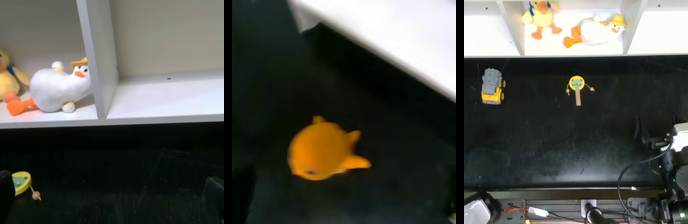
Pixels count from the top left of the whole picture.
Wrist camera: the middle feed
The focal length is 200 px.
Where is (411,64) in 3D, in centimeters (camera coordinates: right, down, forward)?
(9.3, -6.6, 27.9)

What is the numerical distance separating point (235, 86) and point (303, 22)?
0.642 ft

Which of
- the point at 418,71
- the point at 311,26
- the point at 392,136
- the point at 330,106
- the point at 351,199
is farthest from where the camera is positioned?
the point at 311,26

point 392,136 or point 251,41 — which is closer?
point 392,136

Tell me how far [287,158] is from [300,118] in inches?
2.90

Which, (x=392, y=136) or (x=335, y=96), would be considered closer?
(x=392, y=136)

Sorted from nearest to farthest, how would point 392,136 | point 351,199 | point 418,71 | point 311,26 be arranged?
point 418,71 → point 351,199 → point 392,136 → point 311,26

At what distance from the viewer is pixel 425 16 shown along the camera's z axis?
306mm

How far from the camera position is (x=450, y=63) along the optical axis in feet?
0.900

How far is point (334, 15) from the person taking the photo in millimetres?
327

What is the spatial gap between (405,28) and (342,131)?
7.57 inches

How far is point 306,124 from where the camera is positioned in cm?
36.4

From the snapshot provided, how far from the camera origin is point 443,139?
33.4 cm

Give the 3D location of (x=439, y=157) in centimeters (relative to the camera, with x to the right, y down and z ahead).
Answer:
(15.3, 7.3, 32.5)

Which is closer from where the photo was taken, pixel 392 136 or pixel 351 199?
pixel 351 199

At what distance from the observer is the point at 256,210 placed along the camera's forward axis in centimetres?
31.8

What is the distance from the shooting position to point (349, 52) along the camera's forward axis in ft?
1.349

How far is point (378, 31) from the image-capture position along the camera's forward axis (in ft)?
0.997

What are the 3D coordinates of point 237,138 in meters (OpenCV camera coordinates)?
(-0.195, 0.048, 0.364)

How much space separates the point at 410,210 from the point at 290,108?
0.870 ft

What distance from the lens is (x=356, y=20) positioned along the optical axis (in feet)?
1.040

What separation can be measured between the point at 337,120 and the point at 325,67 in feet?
0.382

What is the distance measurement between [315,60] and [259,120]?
0.528 feet
